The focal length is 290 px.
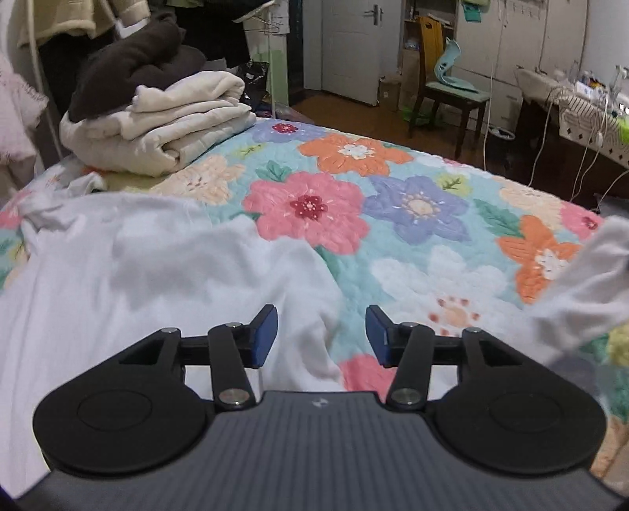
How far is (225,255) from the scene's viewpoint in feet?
0.924

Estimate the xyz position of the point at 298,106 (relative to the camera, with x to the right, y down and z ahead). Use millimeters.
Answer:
(-185, -1305, 2577)

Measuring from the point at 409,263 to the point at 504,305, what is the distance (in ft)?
0.398

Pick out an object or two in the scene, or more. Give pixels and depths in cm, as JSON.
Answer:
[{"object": "door", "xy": [350, 47], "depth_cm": 238.8}, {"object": "white garment", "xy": [157, 260], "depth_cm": 28.0}, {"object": "chair", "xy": [444, 90], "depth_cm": 156.4}, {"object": "bed", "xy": [413, 204], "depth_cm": 38.2}]

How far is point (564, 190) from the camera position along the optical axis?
801 mm

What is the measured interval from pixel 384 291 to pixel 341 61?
2949 mm

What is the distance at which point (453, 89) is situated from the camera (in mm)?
1580

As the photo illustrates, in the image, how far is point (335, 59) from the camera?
2580 mm

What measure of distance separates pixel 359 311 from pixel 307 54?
3229mm

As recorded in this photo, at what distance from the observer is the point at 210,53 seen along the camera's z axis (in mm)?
1182

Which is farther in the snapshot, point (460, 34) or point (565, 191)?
point (460, 34)

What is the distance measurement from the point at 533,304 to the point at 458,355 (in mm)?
273

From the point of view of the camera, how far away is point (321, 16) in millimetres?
2322

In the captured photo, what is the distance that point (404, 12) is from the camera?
196.1 cm

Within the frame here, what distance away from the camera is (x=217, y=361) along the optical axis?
0.076 meters

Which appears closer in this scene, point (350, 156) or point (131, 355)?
point (131, 355)

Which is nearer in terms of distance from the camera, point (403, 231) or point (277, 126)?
point (403, 231)

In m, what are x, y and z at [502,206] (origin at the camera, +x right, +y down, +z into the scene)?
(0.281, -0.057, 0.384)
